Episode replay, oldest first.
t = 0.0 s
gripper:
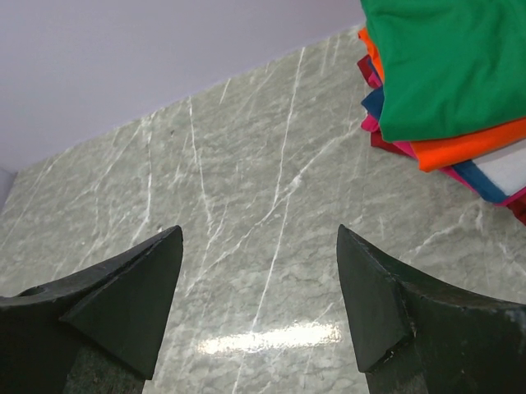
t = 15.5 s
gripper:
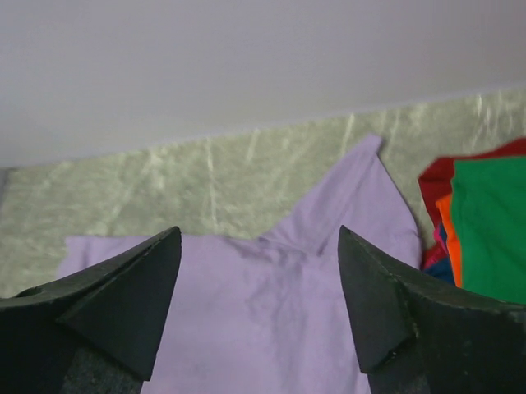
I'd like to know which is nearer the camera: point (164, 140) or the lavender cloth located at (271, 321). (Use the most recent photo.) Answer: the lavender cloth located at (271, 321)
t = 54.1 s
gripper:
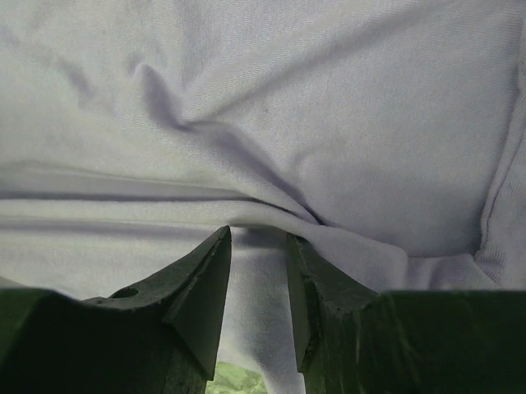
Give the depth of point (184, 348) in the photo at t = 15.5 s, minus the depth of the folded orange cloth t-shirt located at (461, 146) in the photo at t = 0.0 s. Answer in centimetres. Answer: 20.1 cm
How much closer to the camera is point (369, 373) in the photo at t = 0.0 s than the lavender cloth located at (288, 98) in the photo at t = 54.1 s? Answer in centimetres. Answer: 3.3 cm
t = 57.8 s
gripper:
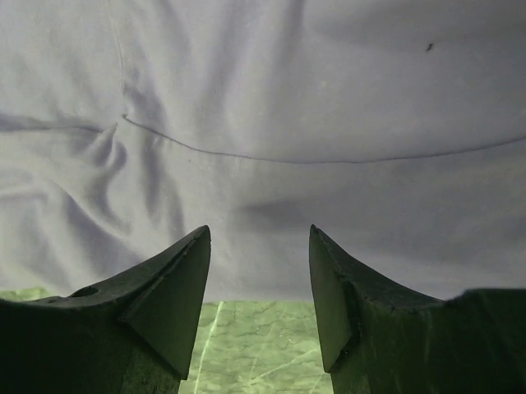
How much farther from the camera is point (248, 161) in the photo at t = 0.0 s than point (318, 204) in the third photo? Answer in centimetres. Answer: 35.3 cm
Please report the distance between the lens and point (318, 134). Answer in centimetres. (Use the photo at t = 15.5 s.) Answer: roughly 48.2 cm
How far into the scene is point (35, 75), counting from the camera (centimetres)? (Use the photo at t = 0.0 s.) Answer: roughly 59.9 cm
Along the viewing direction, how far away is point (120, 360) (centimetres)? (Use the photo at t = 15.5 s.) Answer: roughly 9.0 cm
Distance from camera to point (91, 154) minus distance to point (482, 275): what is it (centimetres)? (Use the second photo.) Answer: roughly 38.7 cm
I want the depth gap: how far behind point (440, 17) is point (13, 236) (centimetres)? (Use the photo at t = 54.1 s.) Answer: roughly 12.8 cm
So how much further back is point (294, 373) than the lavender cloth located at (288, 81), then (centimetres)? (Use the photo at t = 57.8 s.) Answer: roughly 5.8 cm
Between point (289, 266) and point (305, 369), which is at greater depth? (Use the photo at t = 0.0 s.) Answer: point (289, 266)
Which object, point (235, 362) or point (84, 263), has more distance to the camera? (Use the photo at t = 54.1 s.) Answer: point (84, 263)
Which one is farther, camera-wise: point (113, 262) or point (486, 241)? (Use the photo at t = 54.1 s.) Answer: point (113, 262)
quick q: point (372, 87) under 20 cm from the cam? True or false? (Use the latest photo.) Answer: true
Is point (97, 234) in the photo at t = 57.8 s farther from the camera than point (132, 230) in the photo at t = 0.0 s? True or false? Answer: false
